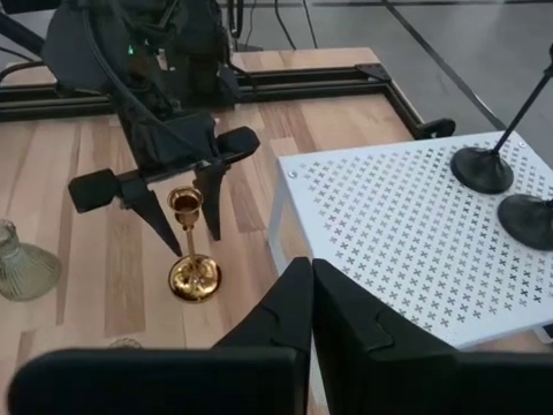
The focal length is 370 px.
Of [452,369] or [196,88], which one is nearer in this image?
[452,369]

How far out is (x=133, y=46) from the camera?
0.299 m

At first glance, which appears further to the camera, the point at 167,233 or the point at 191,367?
the point at 167,233

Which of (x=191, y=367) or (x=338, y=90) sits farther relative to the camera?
(x=338, y=90)

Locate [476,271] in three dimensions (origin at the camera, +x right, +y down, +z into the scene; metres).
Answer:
(0.184, 0.059, 0.344)

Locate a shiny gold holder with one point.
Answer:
[190,249]

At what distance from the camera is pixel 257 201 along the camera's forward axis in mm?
569

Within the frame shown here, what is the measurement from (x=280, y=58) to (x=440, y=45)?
2.412 meters

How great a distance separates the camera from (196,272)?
46.7cm

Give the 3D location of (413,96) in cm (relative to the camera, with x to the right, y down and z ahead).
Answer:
(83.4, -67.9, 229.5)

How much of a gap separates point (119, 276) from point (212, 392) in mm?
480

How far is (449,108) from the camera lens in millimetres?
2250

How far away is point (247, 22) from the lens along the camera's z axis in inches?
105.79

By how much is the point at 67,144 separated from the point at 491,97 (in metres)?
2.522

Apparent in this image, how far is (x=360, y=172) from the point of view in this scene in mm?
407

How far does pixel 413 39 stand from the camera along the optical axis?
2.753 metres

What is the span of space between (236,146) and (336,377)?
0.320 metres

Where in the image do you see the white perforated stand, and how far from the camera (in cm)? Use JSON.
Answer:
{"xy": [426, 231], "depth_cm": 36.6}

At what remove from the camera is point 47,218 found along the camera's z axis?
1.684ft
